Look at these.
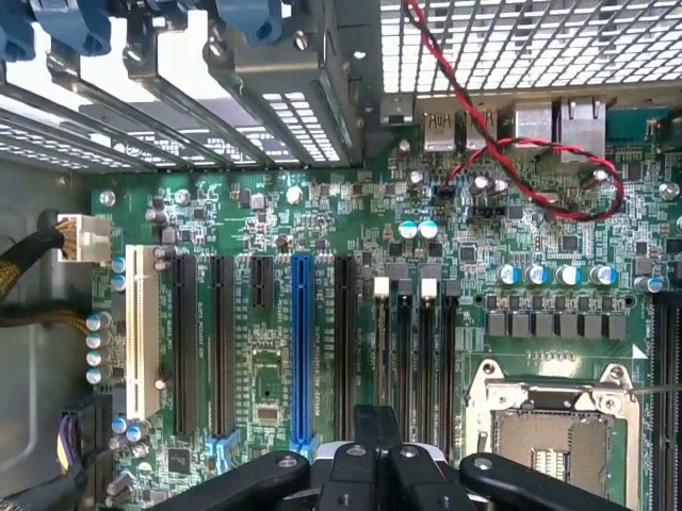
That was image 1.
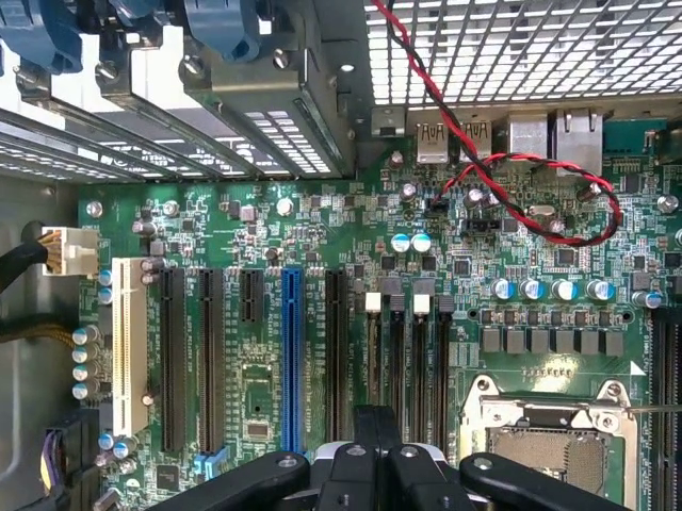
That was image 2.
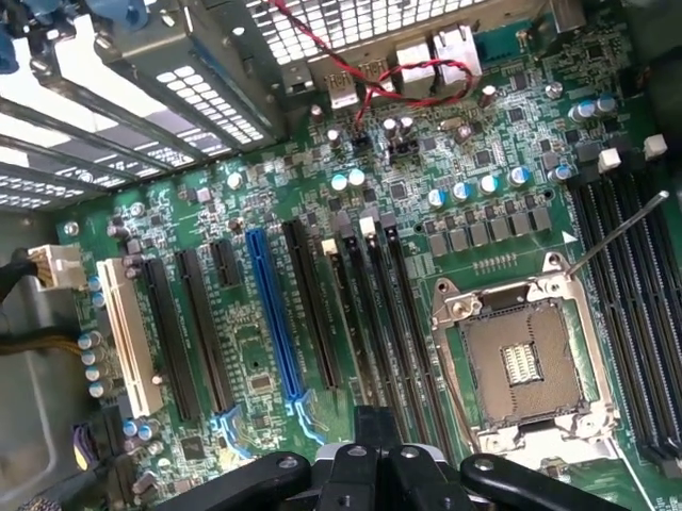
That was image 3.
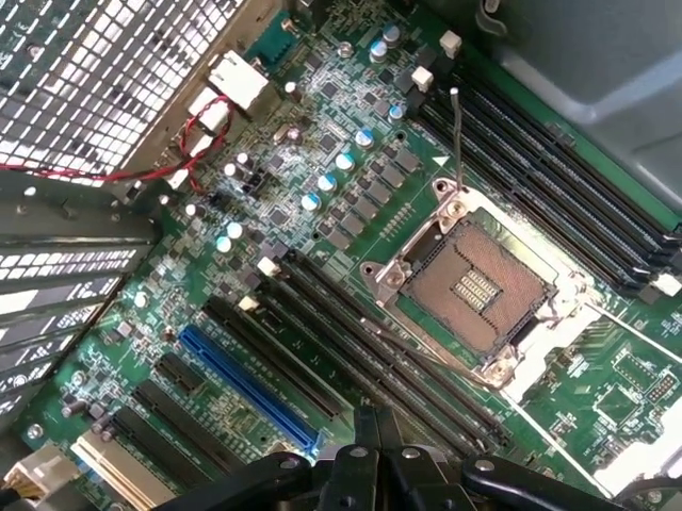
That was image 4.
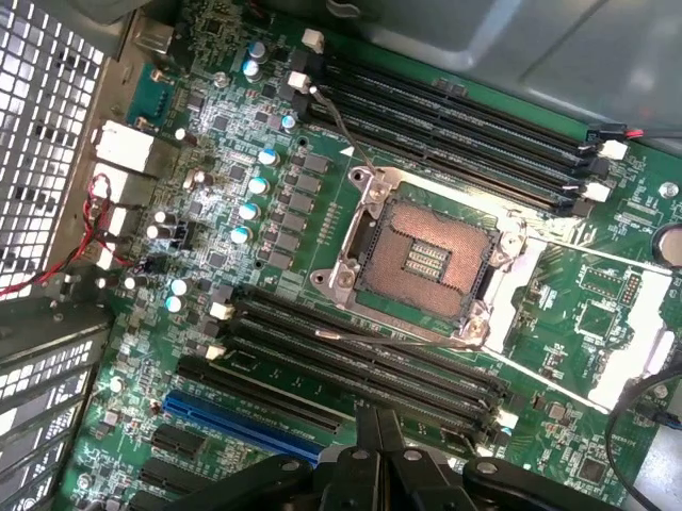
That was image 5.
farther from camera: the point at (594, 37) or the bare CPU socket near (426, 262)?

the bare CPU socket near (426, 262)

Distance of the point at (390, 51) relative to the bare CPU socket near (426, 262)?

10.8 cm

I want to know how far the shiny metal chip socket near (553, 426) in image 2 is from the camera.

18.9 cm

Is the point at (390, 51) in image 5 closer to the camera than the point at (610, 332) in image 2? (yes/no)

no

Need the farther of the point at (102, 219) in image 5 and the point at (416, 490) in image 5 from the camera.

the point at (102, 219) in image 5

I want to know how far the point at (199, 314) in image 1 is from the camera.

21.5 cm

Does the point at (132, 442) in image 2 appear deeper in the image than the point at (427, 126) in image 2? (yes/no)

yes

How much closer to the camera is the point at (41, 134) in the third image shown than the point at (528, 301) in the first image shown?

4.2 cm

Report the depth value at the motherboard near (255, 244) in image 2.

20.7 cm

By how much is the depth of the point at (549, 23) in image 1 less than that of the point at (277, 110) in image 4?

10.5 cm

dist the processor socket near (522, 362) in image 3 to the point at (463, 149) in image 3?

11.4 cm

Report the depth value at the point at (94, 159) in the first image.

18.8 cm

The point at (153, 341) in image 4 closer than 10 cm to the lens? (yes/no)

no

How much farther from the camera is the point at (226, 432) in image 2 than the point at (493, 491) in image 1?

11.6 cm

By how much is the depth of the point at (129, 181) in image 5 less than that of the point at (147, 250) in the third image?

4.1 cm

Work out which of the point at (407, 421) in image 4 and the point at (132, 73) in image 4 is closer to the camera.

the point at (132, 73) in image 4

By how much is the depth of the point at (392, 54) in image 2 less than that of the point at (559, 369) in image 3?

9.0 cm

